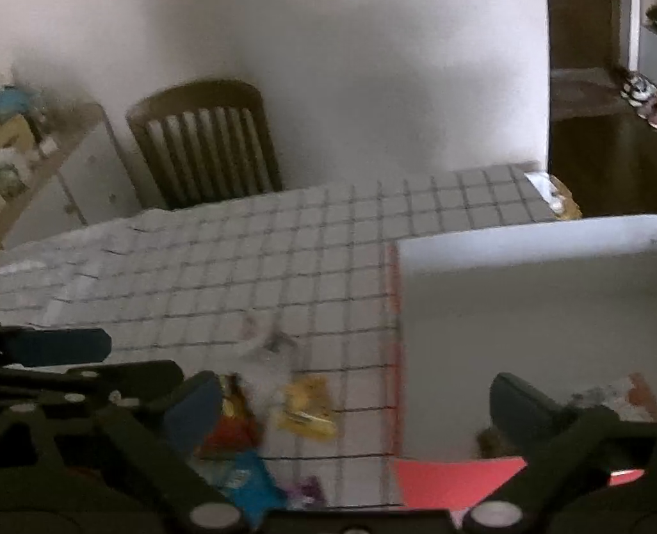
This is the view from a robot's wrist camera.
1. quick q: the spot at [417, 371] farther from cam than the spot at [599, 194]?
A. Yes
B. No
B. No
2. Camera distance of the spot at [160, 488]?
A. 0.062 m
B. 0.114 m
A. 0.062 m
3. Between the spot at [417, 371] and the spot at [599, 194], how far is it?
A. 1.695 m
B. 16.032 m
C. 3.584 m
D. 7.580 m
A. 1.695 m
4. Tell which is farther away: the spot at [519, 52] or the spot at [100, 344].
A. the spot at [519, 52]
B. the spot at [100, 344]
A. the spot at [519, 52]
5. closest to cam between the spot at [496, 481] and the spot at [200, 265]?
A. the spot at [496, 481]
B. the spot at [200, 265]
A. the spot at [496, 481]
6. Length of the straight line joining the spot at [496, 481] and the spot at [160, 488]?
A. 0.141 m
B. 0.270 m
B. 0.270 m
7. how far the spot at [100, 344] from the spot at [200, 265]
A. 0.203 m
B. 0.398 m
B. 0.398 m
